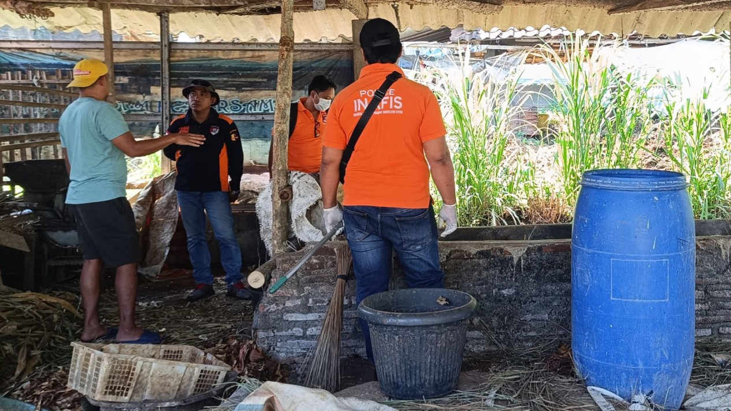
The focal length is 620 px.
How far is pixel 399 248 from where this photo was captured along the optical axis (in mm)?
3256

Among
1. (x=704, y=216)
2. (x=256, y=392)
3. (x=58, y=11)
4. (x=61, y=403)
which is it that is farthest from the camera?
(x=58, y=11)

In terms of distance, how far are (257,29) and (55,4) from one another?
199cm

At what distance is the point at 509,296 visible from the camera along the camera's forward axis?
3.90 meters

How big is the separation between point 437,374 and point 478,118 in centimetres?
245

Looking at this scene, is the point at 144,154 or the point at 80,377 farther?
the point at 144,154

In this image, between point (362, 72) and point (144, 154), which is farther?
point (144, 154)

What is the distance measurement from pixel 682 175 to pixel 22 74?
20.3 feet

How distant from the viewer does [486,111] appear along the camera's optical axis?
482 cm

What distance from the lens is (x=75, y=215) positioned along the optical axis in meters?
4.08

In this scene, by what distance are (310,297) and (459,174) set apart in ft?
5.33

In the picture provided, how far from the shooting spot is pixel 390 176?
3125 mm

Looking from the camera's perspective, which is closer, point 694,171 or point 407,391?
point 407,391

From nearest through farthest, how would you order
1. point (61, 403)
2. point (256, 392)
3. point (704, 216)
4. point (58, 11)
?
point (256, 392), point (61, 403), point (704, 216), point (58, 11)

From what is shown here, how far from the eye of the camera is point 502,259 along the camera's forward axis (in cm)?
387

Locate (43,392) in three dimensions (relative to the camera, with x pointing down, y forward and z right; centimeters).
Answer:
(107, 355, -185)

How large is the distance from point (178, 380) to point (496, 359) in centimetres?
190

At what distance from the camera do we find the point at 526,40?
33.6ft

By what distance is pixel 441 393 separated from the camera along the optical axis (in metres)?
2.99

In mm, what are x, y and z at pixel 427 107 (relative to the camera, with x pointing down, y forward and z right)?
(-487, 3076, 307)

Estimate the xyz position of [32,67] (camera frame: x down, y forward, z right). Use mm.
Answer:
(-1413, 6371, -3421)

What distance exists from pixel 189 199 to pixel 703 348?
3919mm

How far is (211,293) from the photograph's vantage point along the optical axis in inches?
214
